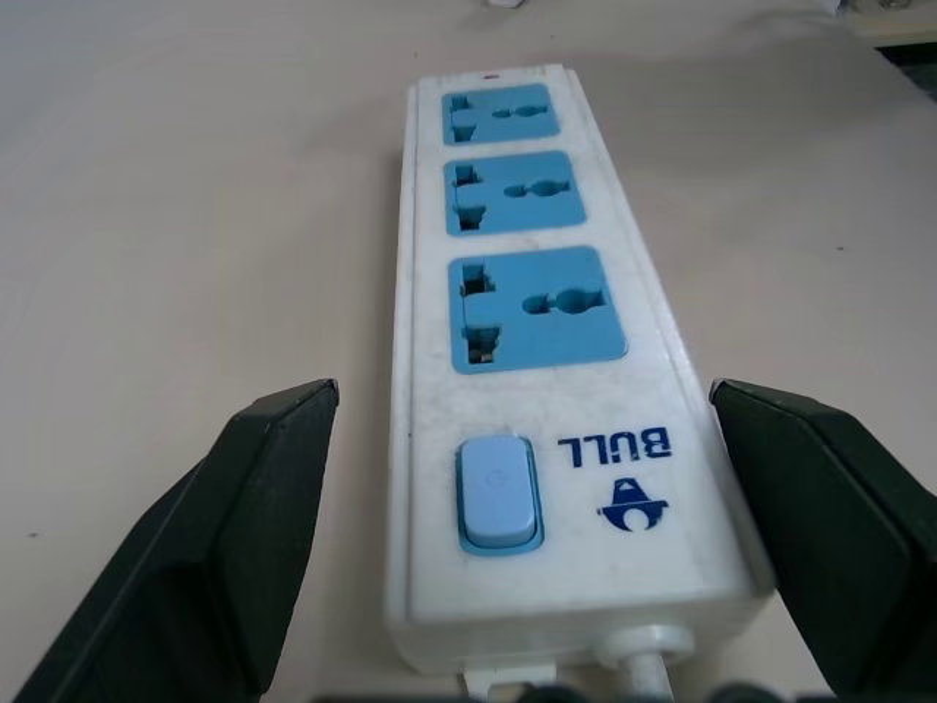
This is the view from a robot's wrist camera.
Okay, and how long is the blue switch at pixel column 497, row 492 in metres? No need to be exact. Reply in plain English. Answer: Around 0.02 metres, longest side.
